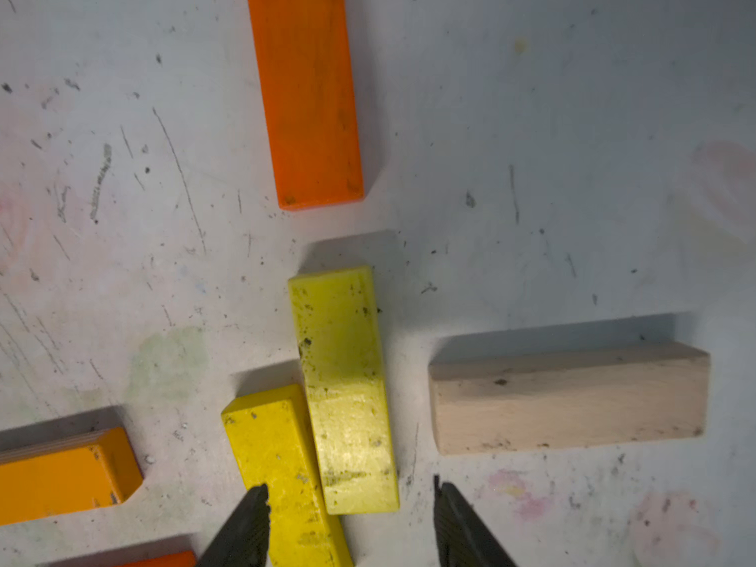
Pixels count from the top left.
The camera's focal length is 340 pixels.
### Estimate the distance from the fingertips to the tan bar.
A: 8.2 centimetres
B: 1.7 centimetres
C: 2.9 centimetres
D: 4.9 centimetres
A

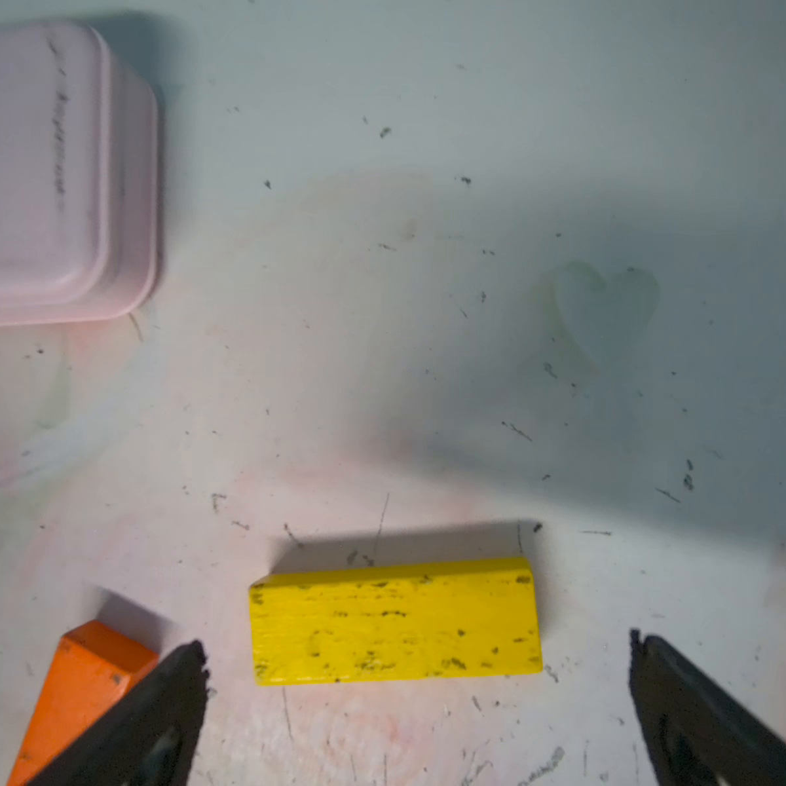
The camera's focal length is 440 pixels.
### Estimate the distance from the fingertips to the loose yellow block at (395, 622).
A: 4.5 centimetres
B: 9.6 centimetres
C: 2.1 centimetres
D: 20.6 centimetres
A

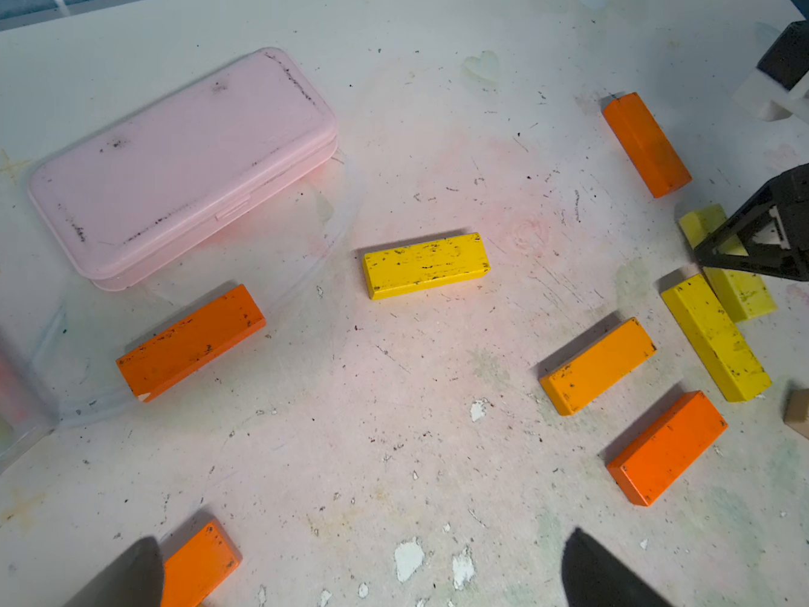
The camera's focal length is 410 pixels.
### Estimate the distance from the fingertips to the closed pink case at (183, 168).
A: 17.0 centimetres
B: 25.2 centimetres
B

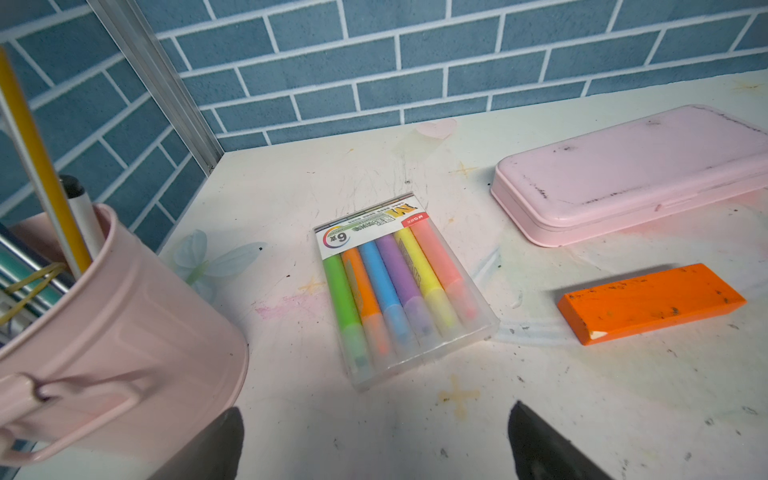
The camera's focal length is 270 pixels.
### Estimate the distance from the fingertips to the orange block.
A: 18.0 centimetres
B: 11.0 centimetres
A

